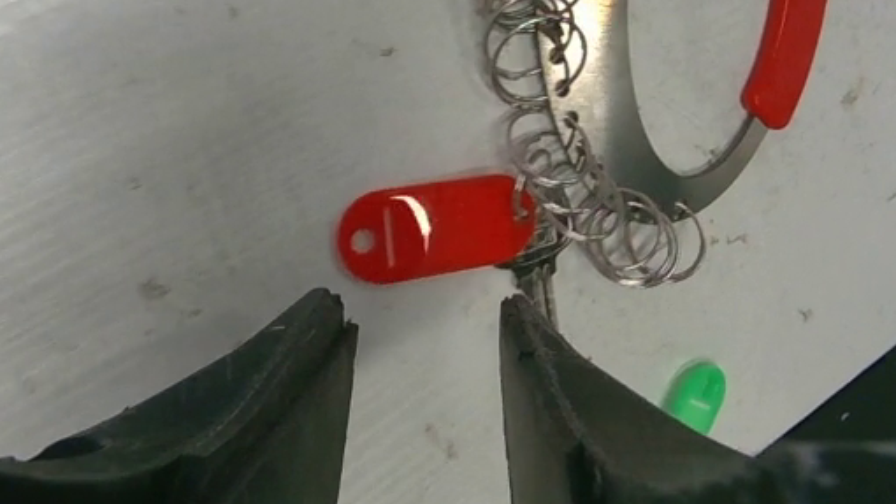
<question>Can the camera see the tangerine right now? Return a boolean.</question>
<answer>false</answer>
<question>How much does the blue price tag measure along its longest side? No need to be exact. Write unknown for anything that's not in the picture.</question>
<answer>unknown</answer>
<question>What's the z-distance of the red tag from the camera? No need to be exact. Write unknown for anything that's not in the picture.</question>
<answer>roughly 7 inches</answer>
